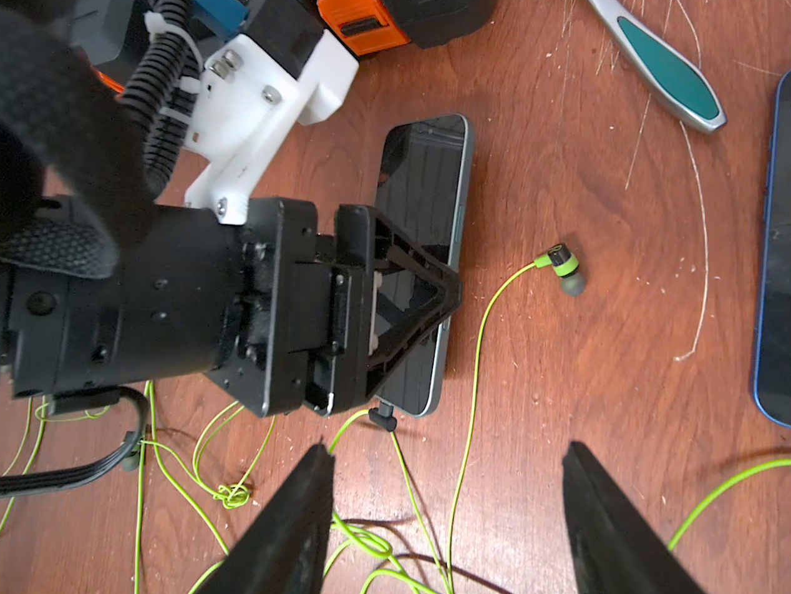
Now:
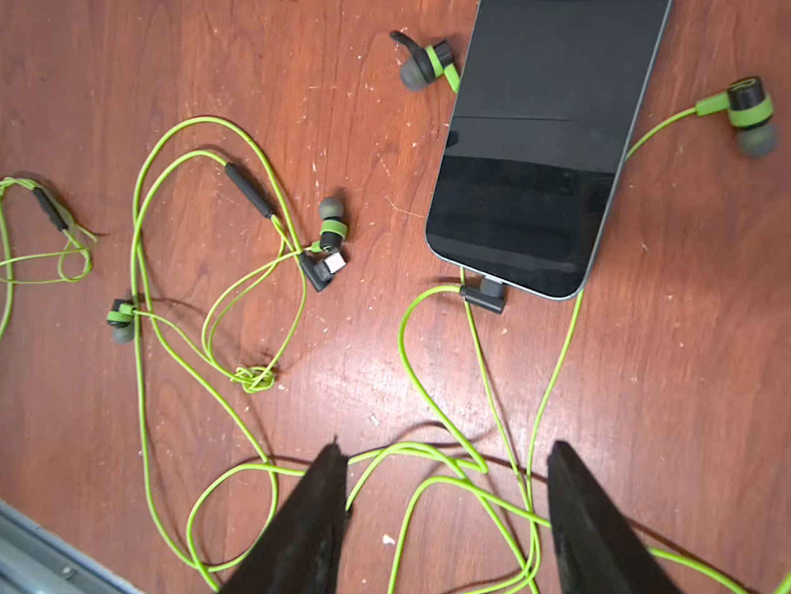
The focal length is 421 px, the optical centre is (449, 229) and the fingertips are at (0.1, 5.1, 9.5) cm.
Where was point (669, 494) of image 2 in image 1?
[554, 576]
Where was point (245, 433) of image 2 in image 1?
[223, 549]
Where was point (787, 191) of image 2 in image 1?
[601, 318]
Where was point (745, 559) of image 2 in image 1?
out of view
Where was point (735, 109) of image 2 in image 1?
[554, 264]
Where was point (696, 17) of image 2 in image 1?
[530, 203]
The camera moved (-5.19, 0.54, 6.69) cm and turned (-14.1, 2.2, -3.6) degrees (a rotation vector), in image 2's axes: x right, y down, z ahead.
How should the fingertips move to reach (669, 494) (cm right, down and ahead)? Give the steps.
In image 1: (554, 576)
Lens distortion: small
Corrected for the turn = (554, 576) rotated by (14.1, -2.2, 3.6) degrees = (507, 431)
Disparity in x = 507 - 669 = -162 px
Pixels from centre = 507 - 449 = 58 px
Depth = (focal length * move right - pixels from centre * move ahead) / disparity = (421 * (-5.19) - 58 * 6.69) / (-162) = (-2184.99 - 388.02) / (-162) = -2573.01 / (-162) = 15.9 cm
Right of the camera: about 8.3 cm
Down from the camera: about 9.3 cm
Offset = (right, down, depth) - fingertips = (8.3, 9.3, 15.9) - (0.1, 5.1, 9.5) = (8.2, 4.2, 6.4) cm
Between the fingers? no
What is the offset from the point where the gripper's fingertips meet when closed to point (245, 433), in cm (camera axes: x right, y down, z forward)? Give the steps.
In image 1: (223, 549)
Lens distortion: small, but non-square pixels can throw off triangulation
Depth: about 23.1 cm
Right of the camera: about -11.2 cm
Down from the camera: about 10.4 cm
Offset = (right, down, depth) - fingertips = (-11.2, 10.4, 23.1) - (0.1, 5.1, 9.5) = (-11.3, 5.3, 13.6) cm
Between the fingers? no
